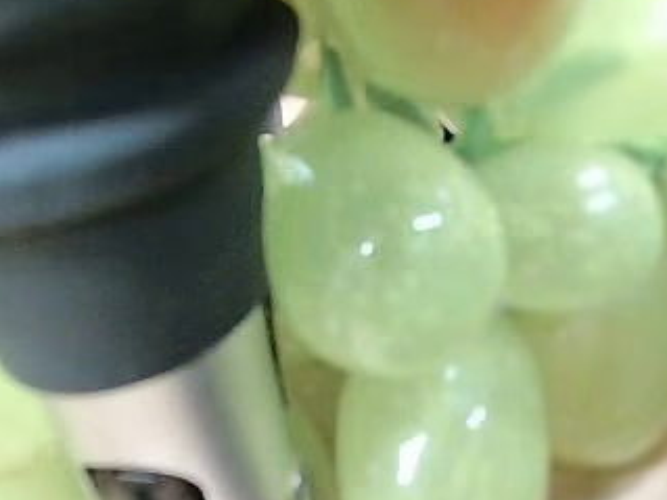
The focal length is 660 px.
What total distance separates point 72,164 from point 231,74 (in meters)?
0.014

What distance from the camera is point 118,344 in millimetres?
61

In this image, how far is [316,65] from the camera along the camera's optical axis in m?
0.086

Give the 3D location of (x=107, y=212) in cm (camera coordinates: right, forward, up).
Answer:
(-1.9, 5.3, 0.3)

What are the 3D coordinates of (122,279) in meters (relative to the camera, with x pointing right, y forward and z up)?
(-0.019, 0.057, -0.003)

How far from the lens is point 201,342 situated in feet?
0.210

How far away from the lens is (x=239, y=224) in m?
0.062

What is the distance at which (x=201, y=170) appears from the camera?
5.5 centimetres

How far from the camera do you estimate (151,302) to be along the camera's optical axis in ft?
0.195

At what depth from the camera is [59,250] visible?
0.055 meters

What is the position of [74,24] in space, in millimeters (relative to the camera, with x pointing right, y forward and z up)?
(-18, 44, 15)

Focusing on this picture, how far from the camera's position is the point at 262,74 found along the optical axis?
0.180 feet

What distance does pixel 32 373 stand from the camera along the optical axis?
63mm
